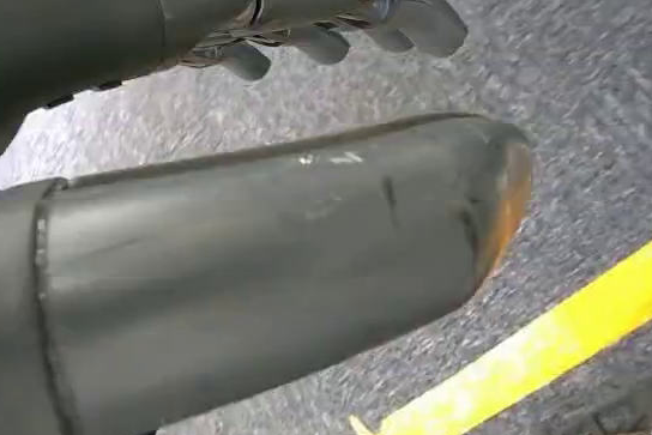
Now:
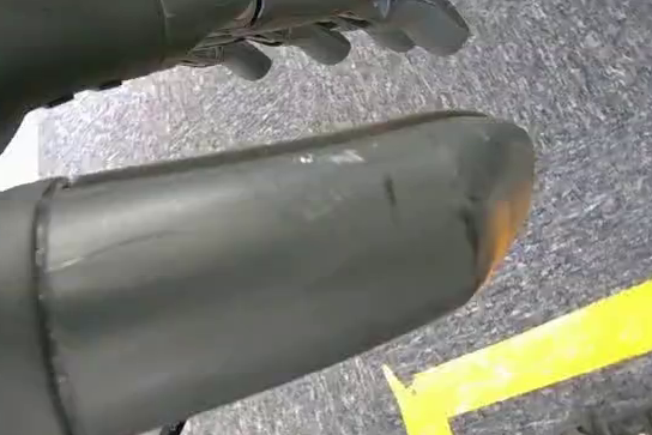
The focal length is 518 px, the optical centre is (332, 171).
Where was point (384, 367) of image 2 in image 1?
[351, 418]
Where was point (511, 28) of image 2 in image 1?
[423, 79]
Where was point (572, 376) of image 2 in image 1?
[527, 395]
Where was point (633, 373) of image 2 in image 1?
[577, 382]
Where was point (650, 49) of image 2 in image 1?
[542, 85]
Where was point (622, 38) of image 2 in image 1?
[518, 78]
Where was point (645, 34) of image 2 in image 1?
[536, 72]
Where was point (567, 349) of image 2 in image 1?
[516, 369]
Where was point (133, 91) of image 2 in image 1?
hidden
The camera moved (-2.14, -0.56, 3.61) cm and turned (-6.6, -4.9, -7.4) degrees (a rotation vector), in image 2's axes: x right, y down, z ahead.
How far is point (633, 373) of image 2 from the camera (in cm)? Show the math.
Match in image 1: (577, 382)
Lens distortion: small
Corrected for the turn = (577, 382) rotated by (6.6, 4.9, 7.4) degrees = (595, 355)
Disparity in x = 595 - 633 = -38 px
Pixels from centre = 595 - 332 = 263 px
Depth = (focal length * move right - pixels from centre * move ahead) / disparity = (518 * (-2.14) - 263 * 3.61) / (-38) = (-1108.52 - 949.43) / (-38) = -2057.95 / (-38) = 54.2 cm
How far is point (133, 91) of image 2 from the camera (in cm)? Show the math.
Match in image 1: hidden, so can't triangulate
Estimated depth: about 129.6 cm
